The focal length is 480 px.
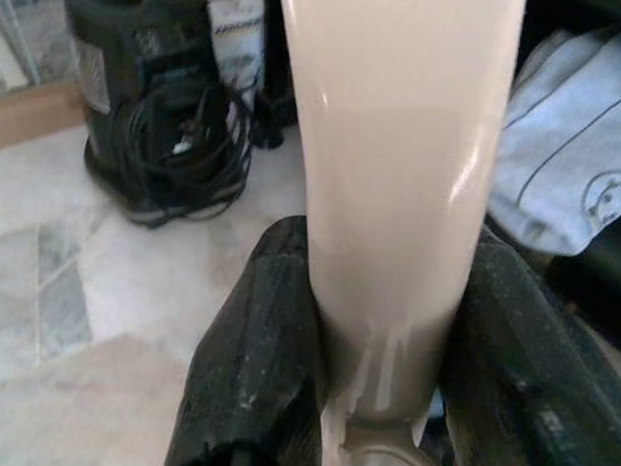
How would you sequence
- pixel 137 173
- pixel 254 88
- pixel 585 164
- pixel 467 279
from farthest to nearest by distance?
pixel 254 88, pixel 137 173, pixel 585 164, pixel 467 279

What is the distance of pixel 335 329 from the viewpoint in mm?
68

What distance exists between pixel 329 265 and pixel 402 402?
1.07 inches

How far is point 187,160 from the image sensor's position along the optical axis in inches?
32.88

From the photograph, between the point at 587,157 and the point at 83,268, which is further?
the point at 83,268

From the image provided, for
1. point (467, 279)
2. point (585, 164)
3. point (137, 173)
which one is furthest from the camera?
point (137, 173)

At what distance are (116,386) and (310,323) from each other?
831 mm

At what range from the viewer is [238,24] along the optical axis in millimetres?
1001

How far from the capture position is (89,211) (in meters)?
0.985

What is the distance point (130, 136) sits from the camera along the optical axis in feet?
2.516

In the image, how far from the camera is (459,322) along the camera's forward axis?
0.067 meters

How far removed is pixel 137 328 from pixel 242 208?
33.3cm

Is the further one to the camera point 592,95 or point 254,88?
point 254,88

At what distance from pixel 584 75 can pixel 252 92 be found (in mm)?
764

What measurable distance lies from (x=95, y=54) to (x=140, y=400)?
588 millimetres

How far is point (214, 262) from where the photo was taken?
0.941 metres

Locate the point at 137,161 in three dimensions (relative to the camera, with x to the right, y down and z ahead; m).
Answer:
(-0.289, -0.120, 0.783)

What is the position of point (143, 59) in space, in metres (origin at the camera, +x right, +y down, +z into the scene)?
(-0.269, -0.280, 0.749)

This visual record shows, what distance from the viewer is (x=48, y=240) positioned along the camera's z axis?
0.931 metres

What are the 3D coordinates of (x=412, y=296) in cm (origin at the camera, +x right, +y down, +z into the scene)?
(1.3, 0.8, 6.2)

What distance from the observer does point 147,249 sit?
0.947 metres

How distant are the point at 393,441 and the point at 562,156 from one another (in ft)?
1.623

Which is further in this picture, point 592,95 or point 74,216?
point 74,216
